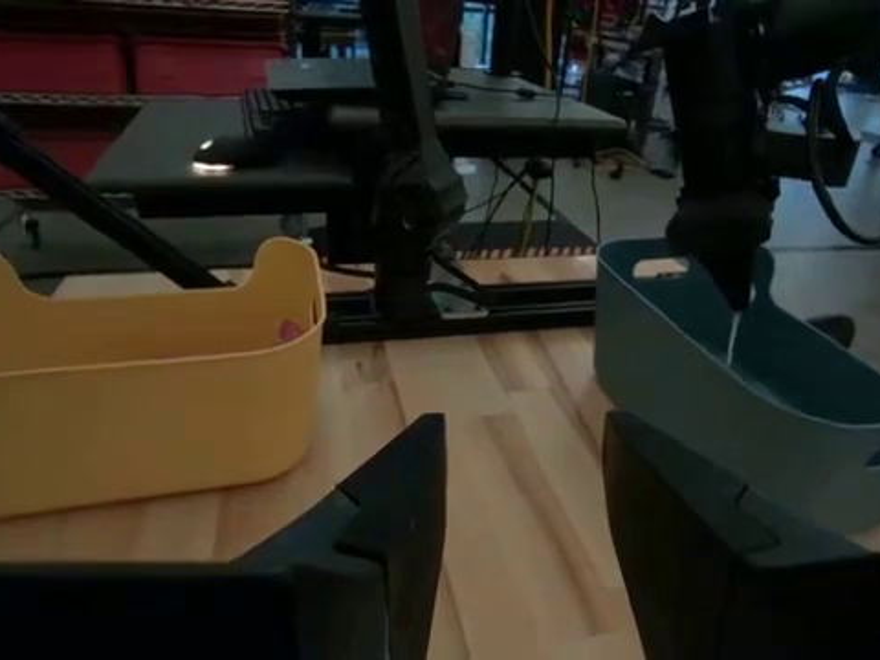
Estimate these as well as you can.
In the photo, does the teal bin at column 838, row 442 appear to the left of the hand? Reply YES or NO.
NO
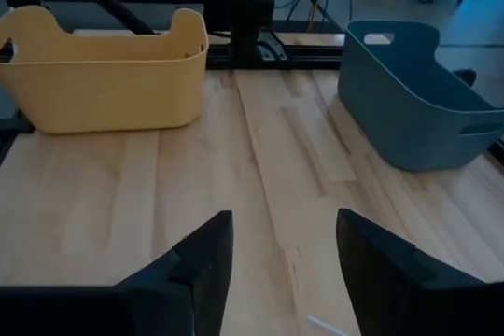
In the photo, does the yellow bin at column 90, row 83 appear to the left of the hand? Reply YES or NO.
YES
